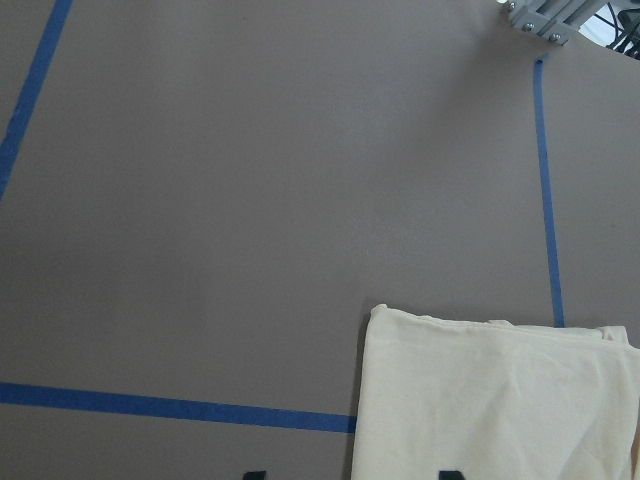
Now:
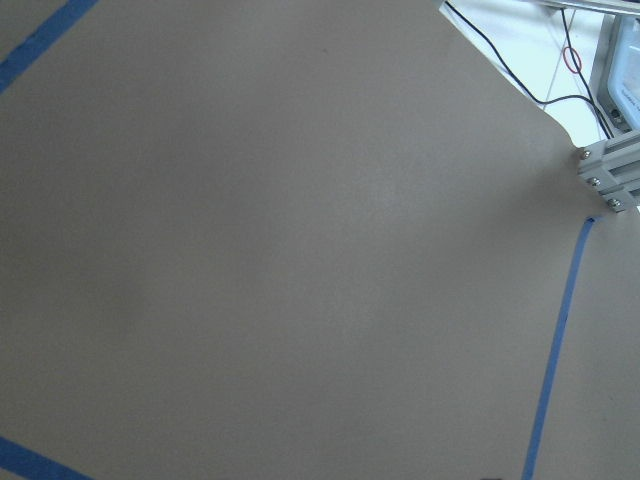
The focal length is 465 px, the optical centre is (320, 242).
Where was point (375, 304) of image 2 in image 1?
[372, 205]
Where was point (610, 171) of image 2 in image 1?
[538, 11]
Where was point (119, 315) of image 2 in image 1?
[176, 287]
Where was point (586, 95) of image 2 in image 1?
out of view
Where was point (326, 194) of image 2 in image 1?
[295, 134]
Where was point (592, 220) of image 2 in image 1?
[540, 61]
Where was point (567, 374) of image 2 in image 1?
[564, 200]
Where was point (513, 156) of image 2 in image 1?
[445, 36]
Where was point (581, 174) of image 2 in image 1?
[514, 25]
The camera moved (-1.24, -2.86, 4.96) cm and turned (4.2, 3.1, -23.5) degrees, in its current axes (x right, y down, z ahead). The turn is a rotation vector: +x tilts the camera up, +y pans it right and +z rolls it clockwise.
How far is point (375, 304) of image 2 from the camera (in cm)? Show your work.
Match in image 1: (372, 205)
Lens distortion: small
With the camera's turn undone = (372, 205) rotated by (-4.2, -3.1, 23.5) degrees = (351, 257)
Shift in y = 257 - 304 = -47 px
Pixels from centre = 257 - 242 = 15 px
Depth = (focal length * move down - pixels from centre * move ahead) / shift = (465 * (-2.86) - 15 * 4.96) / (-47) = (-1329.9 - 74.4) / (-47) = -1404.3 / (-47) = 29.9 cm
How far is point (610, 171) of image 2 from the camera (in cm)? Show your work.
Match in image 1: (538, 11)
Lens distortion: small
With the camera's turn undone = (538, 11) rotated by (-4.2, -3.1, 23.5) degrees = (566, 151)
Shift in x = 566 - 610 = -44 px
Pixels from centre = 566 - 320 = 246 px
Depth = (focal length * move right - pixels from centre * move ahead) / shift = (465 * (-1.24) - 246 * 4.96) / (-44) = (-576.6 - 1220.16) / (-44) = -1796.76 / (-44) = 40.8 cm
